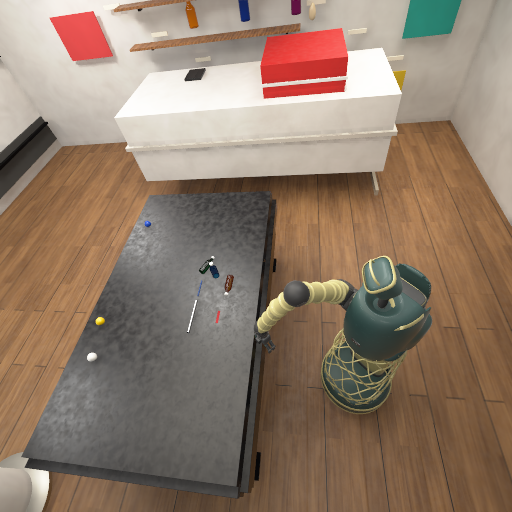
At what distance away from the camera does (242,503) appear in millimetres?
2173

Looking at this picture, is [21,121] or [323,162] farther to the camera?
[21,121]

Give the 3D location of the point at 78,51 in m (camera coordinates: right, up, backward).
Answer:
(-2.722, 3.136, -4.526)

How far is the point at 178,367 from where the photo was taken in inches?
71.73

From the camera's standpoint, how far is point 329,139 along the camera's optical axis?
328.9cm

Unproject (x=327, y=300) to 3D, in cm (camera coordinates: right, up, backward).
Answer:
(35.8, -22.3, -147.7)

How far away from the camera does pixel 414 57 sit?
4.202 m

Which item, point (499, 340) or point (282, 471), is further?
point (499, 340)

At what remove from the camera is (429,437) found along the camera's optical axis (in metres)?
2.270

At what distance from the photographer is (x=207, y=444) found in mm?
1547

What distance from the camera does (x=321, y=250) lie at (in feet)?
11.551

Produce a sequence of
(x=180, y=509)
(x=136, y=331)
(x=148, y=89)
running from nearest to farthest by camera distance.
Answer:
(x=136, y=331) → (x=180, y=509) → (x=148, y=89)

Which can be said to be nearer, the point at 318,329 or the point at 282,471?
the point at 282,471

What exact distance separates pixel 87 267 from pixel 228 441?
125.82 inches

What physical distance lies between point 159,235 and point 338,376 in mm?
1919

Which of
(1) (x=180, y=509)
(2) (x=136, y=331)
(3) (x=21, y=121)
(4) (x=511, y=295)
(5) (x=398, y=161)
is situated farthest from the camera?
(3) (x=21, y=121)

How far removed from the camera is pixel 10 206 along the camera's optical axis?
194.82 inches

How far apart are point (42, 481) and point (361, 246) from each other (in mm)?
3704

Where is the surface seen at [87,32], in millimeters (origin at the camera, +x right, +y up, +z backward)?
(-2462, 3265, -4312)

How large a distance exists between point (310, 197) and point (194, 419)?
321.9 cm

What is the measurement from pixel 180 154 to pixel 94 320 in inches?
92.64

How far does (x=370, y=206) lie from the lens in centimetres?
386.2

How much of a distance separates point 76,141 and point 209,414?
629.2cm
